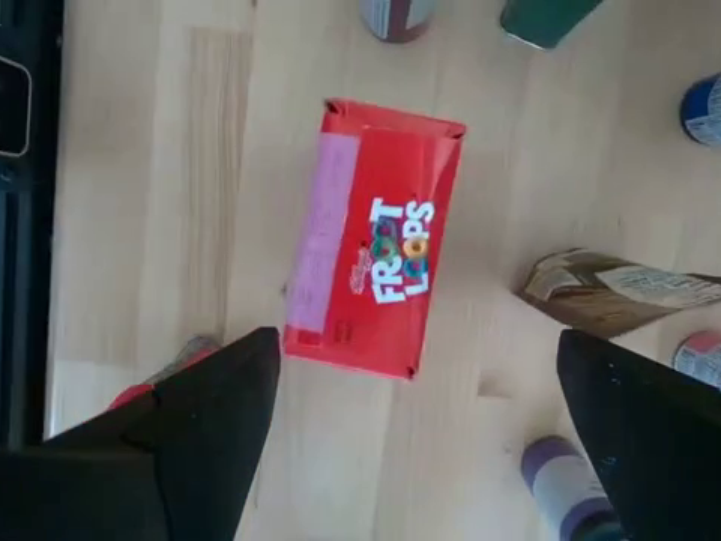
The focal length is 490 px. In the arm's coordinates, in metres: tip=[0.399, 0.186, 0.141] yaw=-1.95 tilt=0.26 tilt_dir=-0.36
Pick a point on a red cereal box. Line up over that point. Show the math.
Red cereal box: at (368, 254)
Going straight down, the gripper lands at: (416, 323)
Offset right in the picture ≈ -0.013 m
Offset up in the picture ≈ 0.020 m
Picture right, in the arm's axes = (cos(yaw), sin(yaw)) = (cos(-1.95), sin(-1.95)) = (-0.370, -0.929)
Picture up, in the arm's axes = (-sin(yaw), cos(yaw)) = (0.929, -0.370)
Move = offset right × picture right + offset up × picture up = -0.013 × (-0.370, -0.929) + 0.020 × (0.929, -0.370) = (0.023, 0.005) m
New position = tip + move = (0.399, 0.186) + (0.023, 0.005) = (0.422, 0.191) m
Length of the move = √(0.023² + 0.005²) = 0.024 m
Lined up already (within 0.02 m)? 0.024 ≥ 0.02, so no
